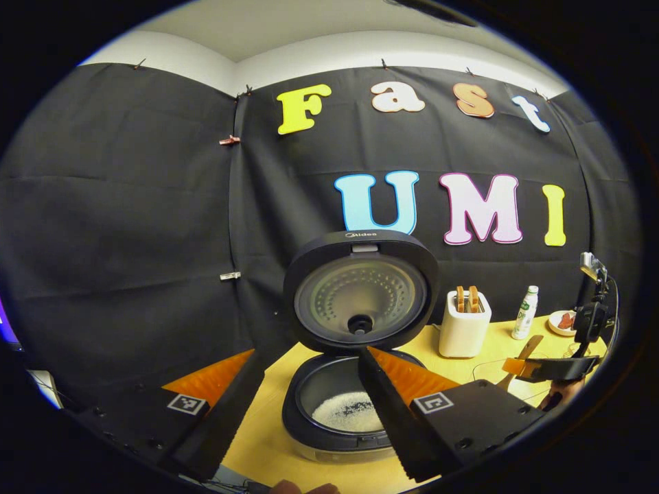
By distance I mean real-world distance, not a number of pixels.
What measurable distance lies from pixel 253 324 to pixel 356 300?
0.796 meters

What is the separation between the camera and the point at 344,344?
36.8 centimetres

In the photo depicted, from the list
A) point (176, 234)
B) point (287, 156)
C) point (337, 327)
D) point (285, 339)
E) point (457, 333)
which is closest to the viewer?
point (337, 327)

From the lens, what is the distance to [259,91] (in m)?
0.883

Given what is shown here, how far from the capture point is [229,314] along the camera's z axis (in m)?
0.848

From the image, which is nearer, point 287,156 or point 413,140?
point 413,140

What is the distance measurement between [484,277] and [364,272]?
697 mm

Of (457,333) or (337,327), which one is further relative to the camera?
(457,333)

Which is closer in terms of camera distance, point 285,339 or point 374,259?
point 374,259

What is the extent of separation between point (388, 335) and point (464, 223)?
60.5cm

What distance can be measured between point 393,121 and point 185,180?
2.870 ft

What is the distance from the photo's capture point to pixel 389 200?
782mm

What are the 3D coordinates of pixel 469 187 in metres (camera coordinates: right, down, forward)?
(0.545, -0.257, 0.690)

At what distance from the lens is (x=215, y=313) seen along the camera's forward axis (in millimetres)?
775

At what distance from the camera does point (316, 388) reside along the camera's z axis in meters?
0.314

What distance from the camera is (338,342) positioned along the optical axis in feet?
1.215

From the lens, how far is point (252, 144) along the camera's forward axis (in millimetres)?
908

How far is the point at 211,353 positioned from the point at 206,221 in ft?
2.067

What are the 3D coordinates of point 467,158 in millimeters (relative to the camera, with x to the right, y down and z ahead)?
(556, -397, 677)

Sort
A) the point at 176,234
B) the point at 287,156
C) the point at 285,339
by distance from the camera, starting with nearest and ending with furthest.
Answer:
the point at 176,234, the point at 287,156, the point at 285,339

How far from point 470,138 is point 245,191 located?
104.4 cm

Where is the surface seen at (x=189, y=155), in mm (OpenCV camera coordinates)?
(-563, -434, 687)

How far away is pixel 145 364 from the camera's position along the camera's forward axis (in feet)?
1.382
